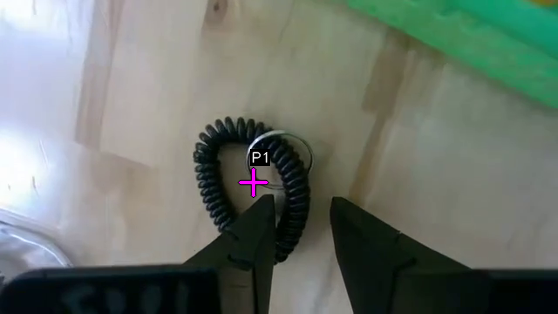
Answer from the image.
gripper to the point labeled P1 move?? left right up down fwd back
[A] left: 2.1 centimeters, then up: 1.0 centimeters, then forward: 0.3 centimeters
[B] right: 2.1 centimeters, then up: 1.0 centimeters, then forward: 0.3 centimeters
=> A
